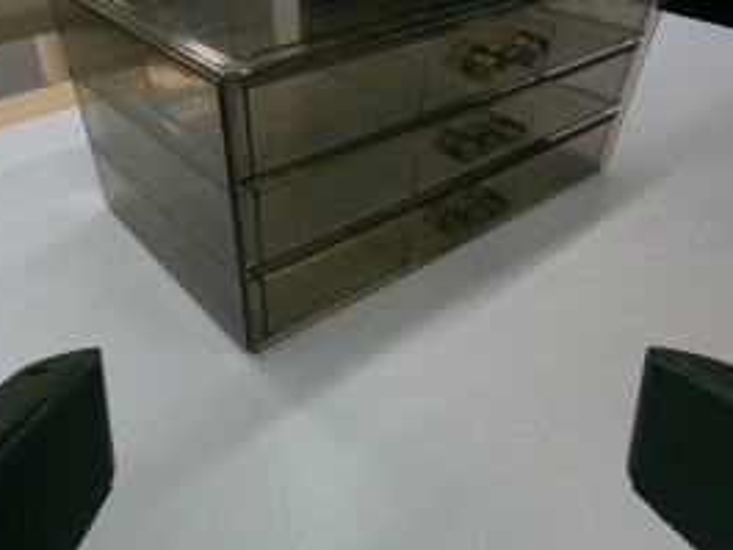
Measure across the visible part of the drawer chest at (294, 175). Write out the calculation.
Actual size ≈ 24.5 cm
Edges: (100, 175), (587, 175)
Size in pixels = 587 - 100 = 487 px
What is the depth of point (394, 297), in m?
0.255
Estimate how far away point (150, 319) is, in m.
0.244
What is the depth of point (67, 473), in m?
0.077
